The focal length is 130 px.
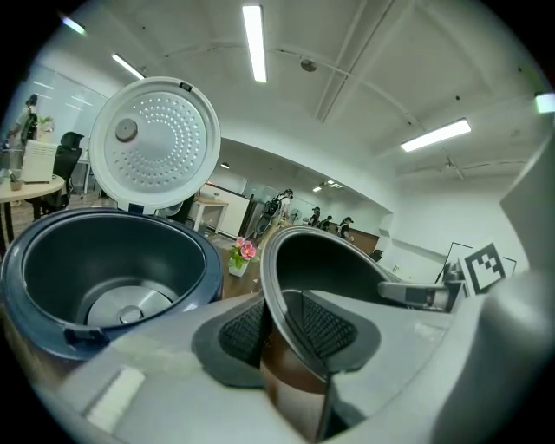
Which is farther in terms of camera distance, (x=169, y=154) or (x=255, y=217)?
(x=255, y=217)

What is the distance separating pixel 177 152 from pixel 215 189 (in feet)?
8.902

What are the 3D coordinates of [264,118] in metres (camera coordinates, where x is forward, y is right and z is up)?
(2.469, -0.402, 2.486)

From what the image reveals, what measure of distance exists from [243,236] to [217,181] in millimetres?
4619

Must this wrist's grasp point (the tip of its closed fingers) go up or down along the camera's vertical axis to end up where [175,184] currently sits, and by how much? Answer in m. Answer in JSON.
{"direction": "up", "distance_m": 0.141}

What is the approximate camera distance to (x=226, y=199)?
2689 millimetres

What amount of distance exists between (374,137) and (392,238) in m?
2.479

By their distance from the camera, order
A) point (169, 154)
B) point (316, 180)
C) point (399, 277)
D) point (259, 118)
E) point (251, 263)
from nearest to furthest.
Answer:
point (169, 154)
point (251, 263)
point (399, 277)
point (259, 118)
point (316, 180)

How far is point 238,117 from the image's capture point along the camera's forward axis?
245.0 cm

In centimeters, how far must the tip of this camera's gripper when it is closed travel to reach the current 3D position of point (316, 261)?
7.2

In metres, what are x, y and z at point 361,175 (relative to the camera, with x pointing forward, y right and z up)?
(2.694, 1.844, 1.214)

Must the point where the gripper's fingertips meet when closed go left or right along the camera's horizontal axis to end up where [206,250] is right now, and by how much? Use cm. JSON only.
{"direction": "left", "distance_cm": 11.9}

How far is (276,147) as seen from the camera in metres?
2.594

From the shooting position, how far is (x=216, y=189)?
2.551 metres

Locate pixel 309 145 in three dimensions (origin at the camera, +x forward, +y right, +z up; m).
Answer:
(2.595, 0.588, 1.818)

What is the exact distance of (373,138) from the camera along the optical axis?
2.288m

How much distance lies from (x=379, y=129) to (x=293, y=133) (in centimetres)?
185.1

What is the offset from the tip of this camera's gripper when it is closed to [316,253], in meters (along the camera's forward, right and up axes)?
(0.058, 0.036, 0.018)

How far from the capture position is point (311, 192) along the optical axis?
5525 mm

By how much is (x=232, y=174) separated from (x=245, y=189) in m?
0.998

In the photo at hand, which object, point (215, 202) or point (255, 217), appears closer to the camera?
point (215, 202)

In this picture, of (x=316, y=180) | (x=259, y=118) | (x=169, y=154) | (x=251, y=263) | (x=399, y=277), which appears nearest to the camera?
(x=169, y=154)

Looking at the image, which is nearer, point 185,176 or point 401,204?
point 185,176

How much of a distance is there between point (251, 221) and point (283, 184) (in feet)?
10.284

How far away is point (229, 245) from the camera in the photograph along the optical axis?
7.948 ft

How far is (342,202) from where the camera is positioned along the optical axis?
17.940ft

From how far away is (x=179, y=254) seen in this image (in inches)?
7.68
